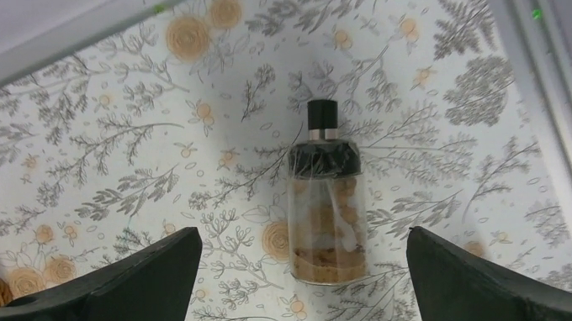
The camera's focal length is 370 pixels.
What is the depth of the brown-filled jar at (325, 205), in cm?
29.6
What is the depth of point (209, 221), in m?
0.342
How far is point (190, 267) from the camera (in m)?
0.138
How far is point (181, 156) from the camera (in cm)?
33.6
